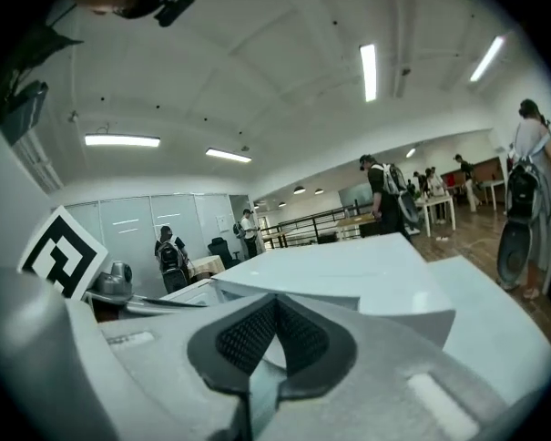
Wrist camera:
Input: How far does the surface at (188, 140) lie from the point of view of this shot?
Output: around 276.7 cm
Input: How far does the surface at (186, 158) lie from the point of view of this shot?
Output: around 317.7 cm
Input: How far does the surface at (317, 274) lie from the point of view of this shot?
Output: around 22.4 cm
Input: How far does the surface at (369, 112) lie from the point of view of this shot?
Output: around 260.0 cm
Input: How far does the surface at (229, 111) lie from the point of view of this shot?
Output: around 244.8 cm
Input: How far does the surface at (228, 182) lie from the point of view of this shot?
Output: around 422.9 cm
